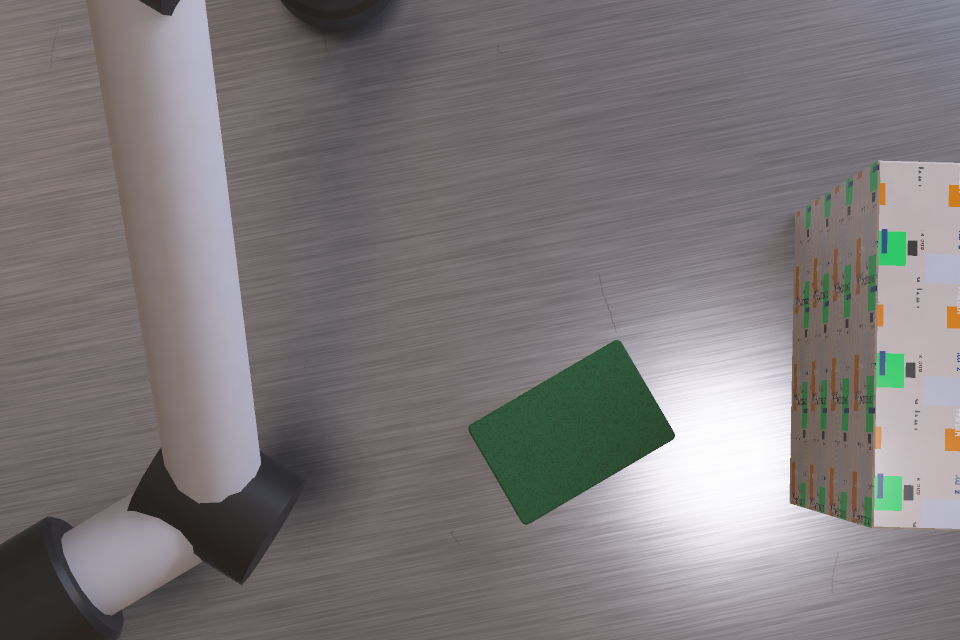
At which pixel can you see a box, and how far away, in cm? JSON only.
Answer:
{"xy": [879, 349], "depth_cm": 78.6}

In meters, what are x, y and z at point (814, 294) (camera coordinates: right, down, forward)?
(0.176, -0.013, 0.935)

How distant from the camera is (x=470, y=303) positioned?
1.001 m

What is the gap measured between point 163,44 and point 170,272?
104 mm

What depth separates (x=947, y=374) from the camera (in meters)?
0.785

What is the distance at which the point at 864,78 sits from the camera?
1.007m

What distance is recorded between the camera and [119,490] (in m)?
0.996

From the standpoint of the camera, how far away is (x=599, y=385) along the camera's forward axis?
960 mm

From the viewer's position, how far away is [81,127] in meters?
1.006

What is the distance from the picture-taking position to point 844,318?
85.5cm

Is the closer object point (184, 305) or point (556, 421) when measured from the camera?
point (184, 305)

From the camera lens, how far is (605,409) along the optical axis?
0.959 meters

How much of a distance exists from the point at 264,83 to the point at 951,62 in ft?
1.275

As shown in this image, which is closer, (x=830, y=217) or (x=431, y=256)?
(x=830, y=217)

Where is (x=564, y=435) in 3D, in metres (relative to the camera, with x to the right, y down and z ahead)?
(0.045, 0.062, 0.959)

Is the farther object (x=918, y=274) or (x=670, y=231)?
(x=670, y=231)

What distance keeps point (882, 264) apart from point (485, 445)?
0.857ft

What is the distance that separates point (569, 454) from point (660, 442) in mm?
49
